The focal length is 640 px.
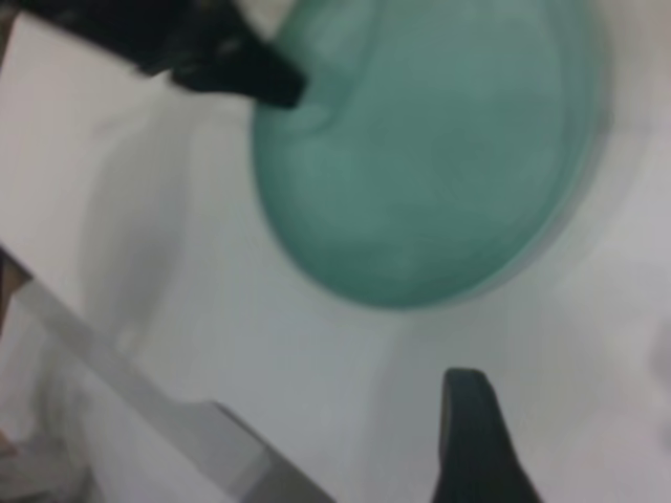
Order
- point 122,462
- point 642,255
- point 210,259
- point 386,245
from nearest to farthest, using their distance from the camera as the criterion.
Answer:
point 642,255 < point 386,245 < point 210,259 < point 122,462

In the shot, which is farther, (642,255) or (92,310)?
(92,310)

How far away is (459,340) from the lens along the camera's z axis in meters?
0.332

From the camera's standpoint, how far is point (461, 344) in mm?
331

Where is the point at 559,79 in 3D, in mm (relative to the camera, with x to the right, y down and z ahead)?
(112, -87, 313)

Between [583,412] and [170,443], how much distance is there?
0.861m

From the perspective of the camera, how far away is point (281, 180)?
407 millimetres

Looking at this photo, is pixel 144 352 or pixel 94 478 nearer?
pixel 144 352

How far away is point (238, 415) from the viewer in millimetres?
425

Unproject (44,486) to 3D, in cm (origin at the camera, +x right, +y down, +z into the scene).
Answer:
(-50.9, 41.1, 114.9)

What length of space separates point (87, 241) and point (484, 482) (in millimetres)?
523

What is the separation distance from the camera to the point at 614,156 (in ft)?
0.965

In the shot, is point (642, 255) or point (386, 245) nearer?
point (642, 255)

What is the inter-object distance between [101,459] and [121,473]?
61mm

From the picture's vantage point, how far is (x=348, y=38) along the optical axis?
0.392 metres

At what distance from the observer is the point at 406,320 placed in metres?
0.353

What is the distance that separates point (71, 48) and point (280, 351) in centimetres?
38.2

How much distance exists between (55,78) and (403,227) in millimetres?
426

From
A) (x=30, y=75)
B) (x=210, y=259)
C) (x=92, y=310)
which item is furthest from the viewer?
(x=30, y=75)

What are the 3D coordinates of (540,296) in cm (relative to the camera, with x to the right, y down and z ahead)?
(10.1, 1.9, 30.9)

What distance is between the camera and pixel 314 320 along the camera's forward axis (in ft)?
1.293

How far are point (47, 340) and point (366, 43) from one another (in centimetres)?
111.0

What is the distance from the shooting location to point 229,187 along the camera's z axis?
45.2cm
